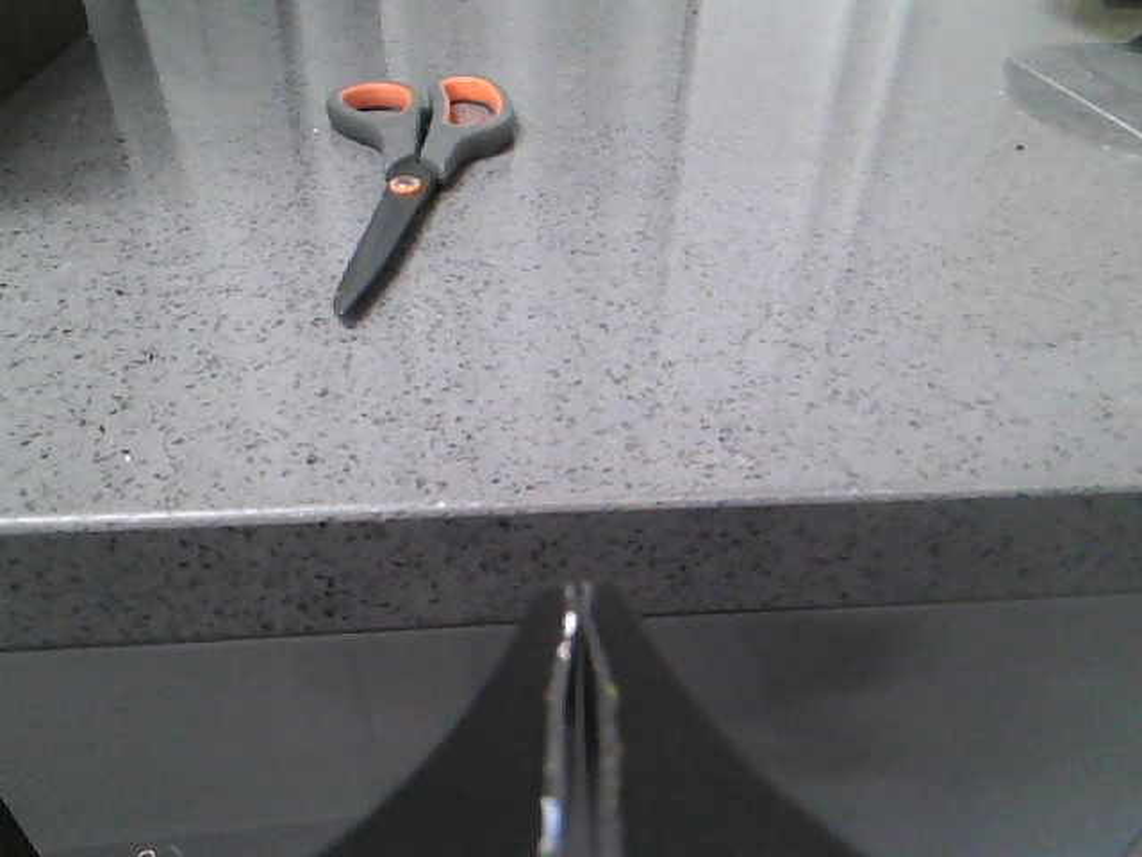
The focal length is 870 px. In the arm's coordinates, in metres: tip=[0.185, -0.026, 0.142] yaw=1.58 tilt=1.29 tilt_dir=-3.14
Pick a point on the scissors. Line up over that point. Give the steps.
Scissors: at (414, 170)
Going straight down, the gripper lands at: (582, 807)
Gap right in the picture ≈ -0.056 m
Gap up in the picture ≈ 0.236 m
Picture right, in the arm's axes = (cos(yaw), sin(yaw)) = (cos(1.58), sin(1.58)) = (-0.009, 1.000)
Picture up, in the arm's axes = (-sin(yaw), cos(yaw)) = (-1.000, -0.009)
Move = gap right × picture right + gap up × picture up = -0.056 × (-0.009, 1.000) + 0.236 × (-1.000, -0.009) = (-0.235, -0.058) m
Target = tip + move = (0.185, -0.026) + (-0.235, -0.058) = (-0.050, -0.084) m
Length of the move = √((-0.235)² + (-0.058)²) = 0.242 m
Lined up to begin with (within 0.02 m)? 0.242 ≥ 0.02, so no
